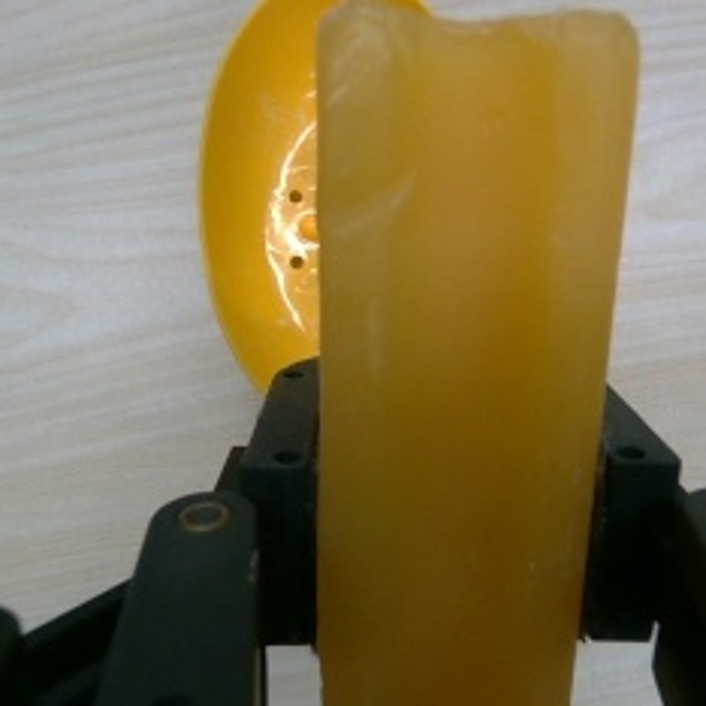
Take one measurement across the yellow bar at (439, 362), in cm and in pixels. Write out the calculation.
Real size ≈ 2.9 cm
Endpoints: (324, 362), (604, 362)
Size in pixels = 604 − 324 = 280 px
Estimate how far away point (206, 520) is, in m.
0.074
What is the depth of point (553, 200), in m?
0.063
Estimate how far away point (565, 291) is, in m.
0.065
